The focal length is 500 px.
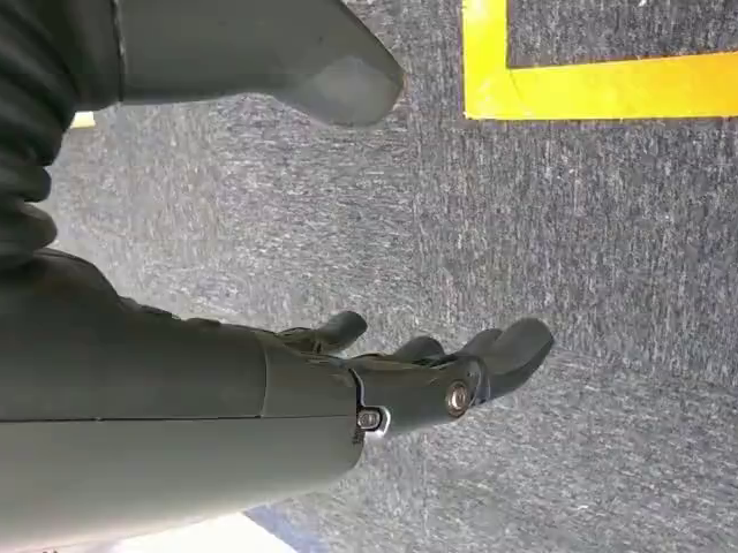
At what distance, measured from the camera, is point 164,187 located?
3.779 feet

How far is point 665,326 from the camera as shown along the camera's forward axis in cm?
53.2

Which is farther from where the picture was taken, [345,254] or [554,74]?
[345,254]

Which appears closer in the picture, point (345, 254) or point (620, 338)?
point (620, 338)

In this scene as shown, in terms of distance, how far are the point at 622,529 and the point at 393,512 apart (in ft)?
1.531

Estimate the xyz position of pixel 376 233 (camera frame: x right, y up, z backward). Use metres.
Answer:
(0.013, 0.067, -0.774)

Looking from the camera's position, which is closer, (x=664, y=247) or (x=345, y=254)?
(x=664, y=247)

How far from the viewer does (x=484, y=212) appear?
0.637 metres

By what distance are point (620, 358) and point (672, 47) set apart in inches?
13.57

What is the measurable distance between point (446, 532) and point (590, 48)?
82.0 cm

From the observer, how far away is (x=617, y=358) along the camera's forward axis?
58.2cm

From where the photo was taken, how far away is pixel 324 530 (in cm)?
121.3

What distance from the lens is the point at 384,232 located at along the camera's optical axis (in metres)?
0.761

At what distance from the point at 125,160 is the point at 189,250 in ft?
0.929

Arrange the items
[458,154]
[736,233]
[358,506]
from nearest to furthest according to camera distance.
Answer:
1. [736,233]
2. [458,154]
3. [358,506]

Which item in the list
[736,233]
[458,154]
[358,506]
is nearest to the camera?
[736,233]

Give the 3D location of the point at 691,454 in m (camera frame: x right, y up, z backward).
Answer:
(0.385, -0.213, -0.559)

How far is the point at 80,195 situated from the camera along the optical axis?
1.481m

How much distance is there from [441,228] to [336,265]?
235 millimetres

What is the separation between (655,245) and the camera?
0.512 metres

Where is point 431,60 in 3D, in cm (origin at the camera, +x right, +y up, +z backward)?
(8.0, 27.1, -62.0)

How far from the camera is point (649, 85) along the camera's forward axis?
1.536ft

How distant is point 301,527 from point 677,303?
110.8 cm
